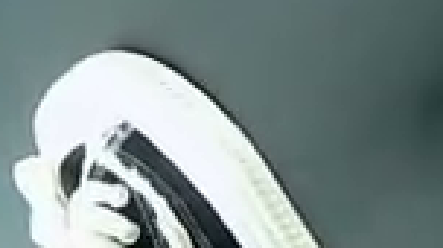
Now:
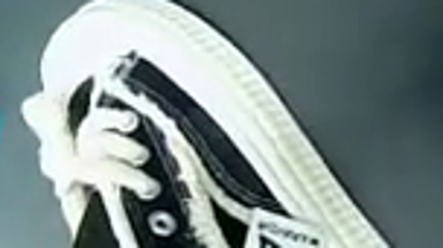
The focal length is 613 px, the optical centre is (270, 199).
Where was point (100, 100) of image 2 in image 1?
[92, 171]
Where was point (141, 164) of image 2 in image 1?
[131, 243]
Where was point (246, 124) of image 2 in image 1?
[237, 201]
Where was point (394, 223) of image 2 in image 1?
out of view
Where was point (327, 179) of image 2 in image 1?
out of view
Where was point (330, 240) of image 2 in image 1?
out of view
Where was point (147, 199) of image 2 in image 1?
out of view
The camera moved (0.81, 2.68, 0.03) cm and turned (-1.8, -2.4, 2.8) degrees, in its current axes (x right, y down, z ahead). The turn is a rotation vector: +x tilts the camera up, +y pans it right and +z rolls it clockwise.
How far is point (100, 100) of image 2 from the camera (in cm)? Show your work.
Same point in image 1: (92, 171)
Lens distortion: too large to triangulate
Depth by eye: about 27.3 cm
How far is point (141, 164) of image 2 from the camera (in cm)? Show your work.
Same point in image 1: (131, 243)
Lens distortion: small
Without the rotation = (131, 243) rotated by (1.8, 2.4, -2.8) degrees = (160, 229)
Disparity in y = 229 - 164 = 65 px
Pixels from centre = 229 - 199 = 30 px
Depth = (focal length * move down - pixels from centre * move ahead) / disparity = (613 * 2.68 - 30 * 0.03) / 65 = (1642.84 - 0.9) / 65 = 1641.94 / 65 = 25.3 cm
